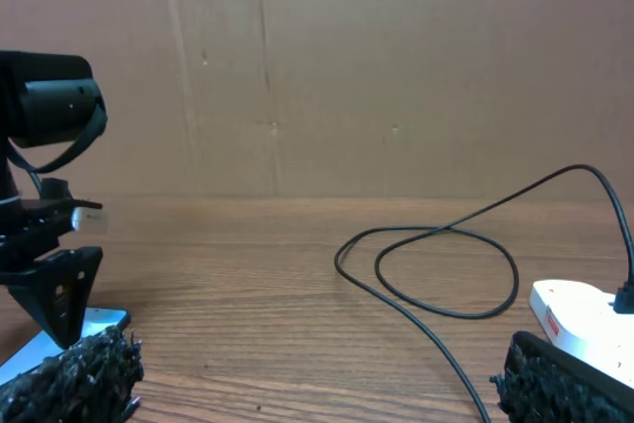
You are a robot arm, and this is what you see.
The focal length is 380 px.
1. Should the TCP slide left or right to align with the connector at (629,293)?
right
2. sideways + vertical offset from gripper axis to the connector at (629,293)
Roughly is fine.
24 centimeters to the right, 11 centimeters down
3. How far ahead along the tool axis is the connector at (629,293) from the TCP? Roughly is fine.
17 centimeters
